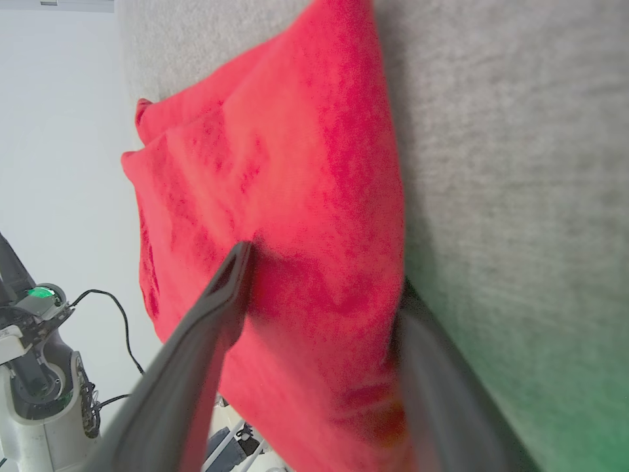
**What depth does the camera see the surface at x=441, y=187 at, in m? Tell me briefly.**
The camera is separated from the surface at x=441, y=187 by 0.065m.

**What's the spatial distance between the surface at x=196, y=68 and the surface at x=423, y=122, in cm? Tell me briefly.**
distance from the surface at x=196, y=68 to the surface at x=423, y=122 is roughly 12.3cm

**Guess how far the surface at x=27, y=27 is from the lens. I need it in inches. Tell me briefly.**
From where the picture was taken, the surface at x=27, y=27 is about 27.4in away.

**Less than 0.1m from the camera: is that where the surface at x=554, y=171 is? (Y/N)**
Y.

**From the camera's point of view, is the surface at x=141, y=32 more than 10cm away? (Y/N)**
Y.

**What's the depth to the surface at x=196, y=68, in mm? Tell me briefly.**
The range from the camera to the surface at x=196, y=68 is 144mm.

